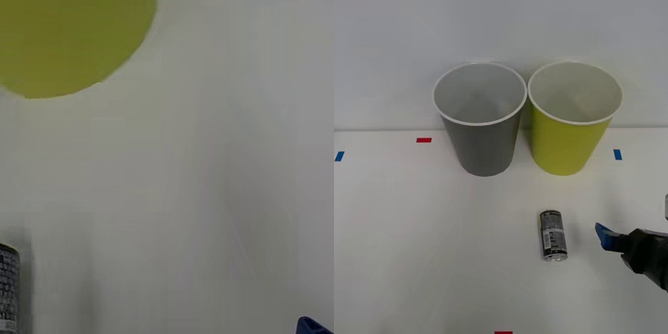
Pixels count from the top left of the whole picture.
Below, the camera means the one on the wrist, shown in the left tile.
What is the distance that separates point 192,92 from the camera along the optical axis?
11.84 inches

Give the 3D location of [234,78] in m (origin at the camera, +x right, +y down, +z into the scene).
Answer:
(0.045, -0.059, 0.298)

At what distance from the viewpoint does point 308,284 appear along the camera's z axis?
0.23 metres

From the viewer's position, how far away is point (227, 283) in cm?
23.7

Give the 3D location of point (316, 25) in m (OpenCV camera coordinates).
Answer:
(0.101, -0.096, 0.304)

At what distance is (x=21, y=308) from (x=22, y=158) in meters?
0.11

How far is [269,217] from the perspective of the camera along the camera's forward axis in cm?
24.9

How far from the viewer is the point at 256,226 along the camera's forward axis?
0.816 ft

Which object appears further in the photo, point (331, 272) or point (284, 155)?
point (284, 155)

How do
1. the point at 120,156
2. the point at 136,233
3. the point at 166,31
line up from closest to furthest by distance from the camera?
the point at 136,233 → the point at 120,156 → the point at 166,31

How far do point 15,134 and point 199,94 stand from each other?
0.463 feet

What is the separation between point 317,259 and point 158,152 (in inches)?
4.69

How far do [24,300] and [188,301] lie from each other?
107 mm

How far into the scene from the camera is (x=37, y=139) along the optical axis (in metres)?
0.31

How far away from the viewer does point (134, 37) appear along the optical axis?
0.32 metres

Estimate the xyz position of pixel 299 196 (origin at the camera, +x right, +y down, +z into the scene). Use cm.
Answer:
(7.7, 1.8, 25.1)

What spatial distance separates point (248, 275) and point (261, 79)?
133 mm

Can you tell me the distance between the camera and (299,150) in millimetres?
265

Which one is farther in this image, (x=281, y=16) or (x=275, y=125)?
(x=281, y=16)

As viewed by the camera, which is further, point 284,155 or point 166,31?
point 166,31

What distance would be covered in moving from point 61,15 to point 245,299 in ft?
0.65

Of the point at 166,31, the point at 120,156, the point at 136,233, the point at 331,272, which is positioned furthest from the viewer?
the point at 166,31

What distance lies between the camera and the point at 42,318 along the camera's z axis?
9.83 inches
